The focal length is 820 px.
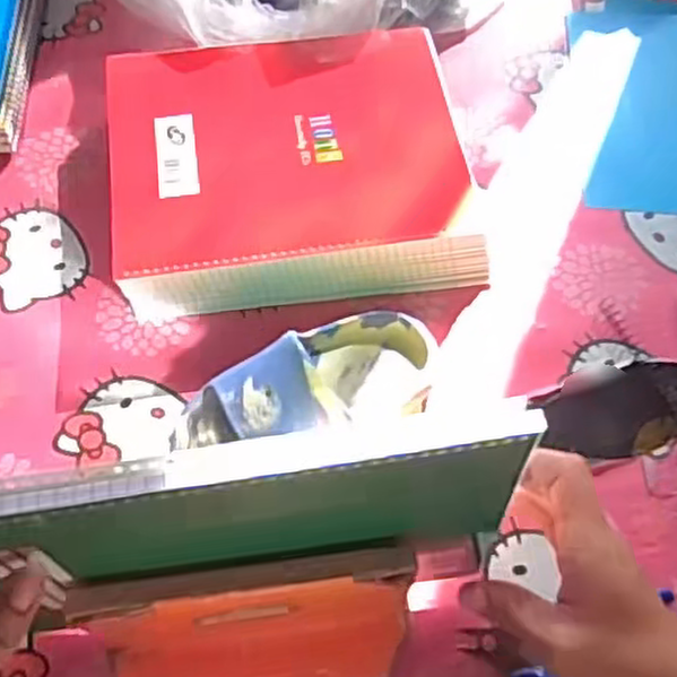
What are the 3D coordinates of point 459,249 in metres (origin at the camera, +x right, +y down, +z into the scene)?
(0.084, -0.062, 0.558)

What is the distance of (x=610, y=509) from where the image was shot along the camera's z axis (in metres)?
0.517

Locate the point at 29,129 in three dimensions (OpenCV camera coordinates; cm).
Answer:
(-24.0, -16.3, 62.9)

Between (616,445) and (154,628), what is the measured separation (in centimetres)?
30.0

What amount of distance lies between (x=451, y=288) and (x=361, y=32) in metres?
0.222

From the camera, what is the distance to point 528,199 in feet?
2.028

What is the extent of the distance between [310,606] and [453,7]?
490mm

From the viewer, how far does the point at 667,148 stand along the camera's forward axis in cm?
64.0

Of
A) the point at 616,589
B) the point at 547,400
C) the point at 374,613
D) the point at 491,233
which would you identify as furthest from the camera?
the point at 491,233

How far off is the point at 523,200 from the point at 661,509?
24.0cm

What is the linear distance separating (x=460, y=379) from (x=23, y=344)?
29.1cm

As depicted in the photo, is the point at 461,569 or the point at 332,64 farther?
the point at 332,64

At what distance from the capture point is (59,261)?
0.582 metres

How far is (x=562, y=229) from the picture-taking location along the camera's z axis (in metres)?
0.603

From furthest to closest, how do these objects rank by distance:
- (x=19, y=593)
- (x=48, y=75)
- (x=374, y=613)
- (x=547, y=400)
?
(x=48, y=75), (x=547, y=400), (x=374, y=613), (x=19, y=593)

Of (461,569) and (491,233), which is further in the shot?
(491,233)

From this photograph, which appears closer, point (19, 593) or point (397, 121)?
point (19, 593)

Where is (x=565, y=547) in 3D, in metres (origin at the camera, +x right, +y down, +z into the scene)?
(0.108, 0.097, 0.399)

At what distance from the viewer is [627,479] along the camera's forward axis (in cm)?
52.4

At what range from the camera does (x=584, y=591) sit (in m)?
0.390

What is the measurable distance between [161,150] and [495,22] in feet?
1.083

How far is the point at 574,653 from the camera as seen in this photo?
374 millimetres

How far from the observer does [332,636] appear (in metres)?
0.474
